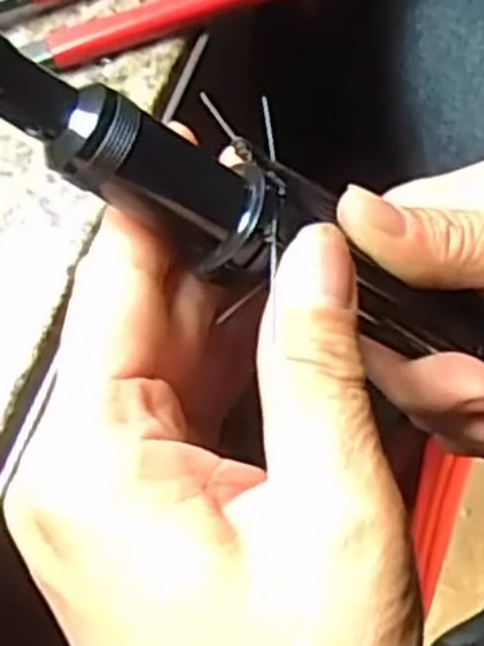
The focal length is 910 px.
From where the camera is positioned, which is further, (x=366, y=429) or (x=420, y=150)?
(x=420, y=150)

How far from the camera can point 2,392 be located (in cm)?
28.1

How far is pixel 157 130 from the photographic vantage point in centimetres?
17.0

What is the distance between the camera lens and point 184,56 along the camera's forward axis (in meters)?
0.32

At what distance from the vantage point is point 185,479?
0.15 metres

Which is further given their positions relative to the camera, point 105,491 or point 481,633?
point 481,633

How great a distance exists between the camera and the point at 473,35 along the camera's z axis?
0.46 meters

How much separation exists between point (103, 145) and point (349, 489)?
0.07 m

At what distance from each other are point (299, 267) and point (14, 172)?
0.553ft

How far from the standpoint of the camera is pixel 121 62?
0.32 meters

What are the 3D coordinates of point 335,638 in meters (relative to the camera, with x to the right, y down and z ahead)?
(0.014, 0.048, 0.143)

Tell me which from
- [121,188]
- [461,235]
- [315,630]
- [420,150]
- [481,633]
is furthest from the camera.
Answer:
[420,150]

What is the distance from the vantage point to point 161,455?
15.2cm

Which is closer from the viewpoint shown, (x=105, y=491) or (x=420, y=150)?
(x=105, y=491)

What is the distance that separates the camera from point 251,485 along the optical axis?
16.0 centimetres

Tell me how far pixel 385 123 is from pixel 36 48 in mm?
237

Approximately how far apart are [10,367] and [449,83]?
295 mm

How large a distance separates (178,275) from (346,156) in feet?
1.08

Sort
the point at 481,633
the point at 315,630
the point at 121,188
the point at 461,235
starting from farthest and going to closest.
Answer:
1. the point at 481,633
2. the point at 461,235
3. the point at 121,188
4. the point at 315,630

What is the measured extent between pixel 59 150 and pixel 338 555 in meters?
0.08

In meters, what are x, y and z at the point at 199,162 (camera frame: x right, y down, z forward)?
(-0.008, -0.031, 0.174)

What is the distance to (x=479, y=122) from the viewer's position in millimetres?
465

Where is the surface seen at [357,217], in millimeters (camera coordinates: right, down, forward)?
(25, -23, 199)
